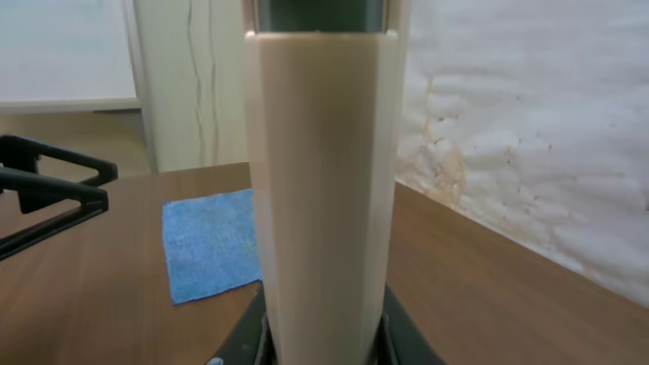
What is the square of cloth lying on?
The cloth is lying on a brown wooden-looking surface.

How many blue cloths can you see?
Just one

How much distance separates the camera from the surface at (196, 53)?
1.237 m

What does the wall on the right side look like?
It is a rough, uneven white wall with some brownish stains.

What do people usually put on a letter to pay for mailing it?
A postage stamp

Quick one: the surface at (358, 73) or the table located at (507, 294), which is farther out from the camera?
The table located at (507, 294)

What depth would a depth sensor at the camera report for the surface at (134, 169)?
1.293 m

